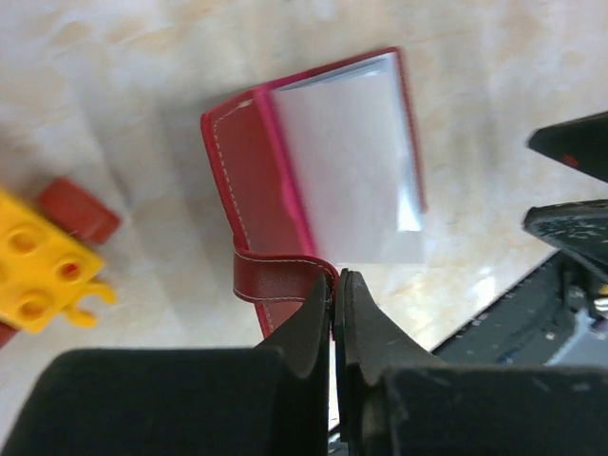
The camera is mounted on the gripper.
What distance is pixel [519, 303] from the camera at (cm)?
35.9 cm
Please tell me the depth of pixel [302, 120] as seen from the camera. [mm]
209 mm
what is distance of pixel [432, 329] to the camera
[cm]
30.4 cm
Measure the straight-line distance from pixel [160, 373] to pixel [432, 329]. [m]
0.299 m
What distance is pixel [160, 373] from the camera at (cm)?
3.4 cm
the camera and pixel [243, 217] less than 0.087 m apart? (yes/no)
no
